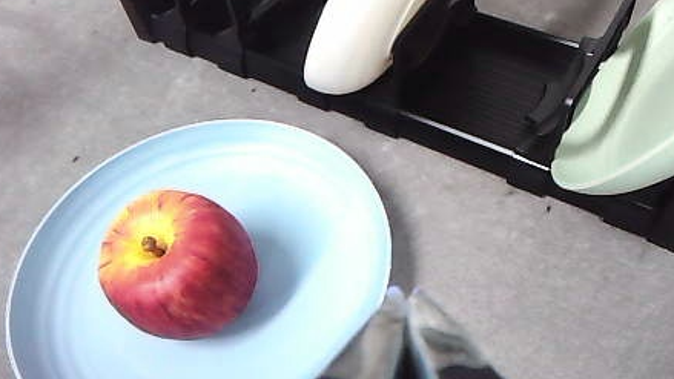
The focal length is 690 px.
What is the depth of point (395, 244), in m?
0.40
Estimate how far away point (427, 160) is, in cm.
43.1
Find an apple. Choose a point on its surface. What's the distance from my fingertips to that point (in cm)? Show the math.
Where the fingertips would meet: pixel (406, 314), depth: about 13.4 cm
Apple: pixel (177, 267), depth: about 31.0 cm
Forward = object depth - fingertip depth = 31.0 - 13.4 = 17.6 cm
Right of the fingertips: about -10.2 cm
Down from the fingertips: about 1.3 cm
Straight-line distance = sqrt(forward^2 + right^2 + down^2) = sqrt(17.6^2 + (-10.2)^2 + 1.3^2) = 20.4 cm
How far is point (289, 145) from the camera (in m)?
0.42
